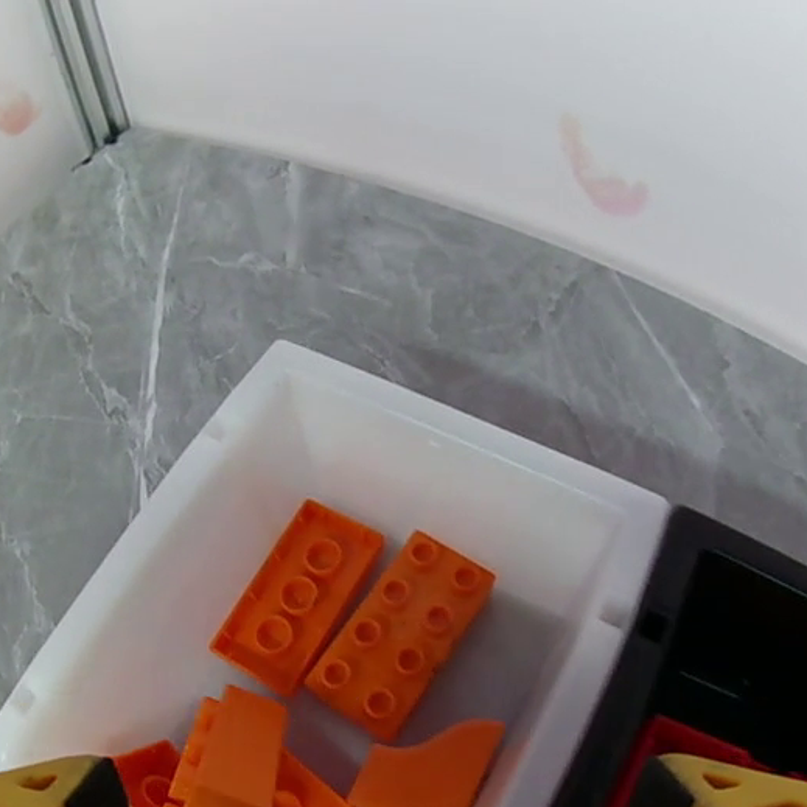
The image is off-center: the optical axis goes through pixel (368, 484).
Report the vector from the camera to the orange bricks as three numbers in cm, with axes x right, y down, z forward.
-0.5, 5.5, 19.8

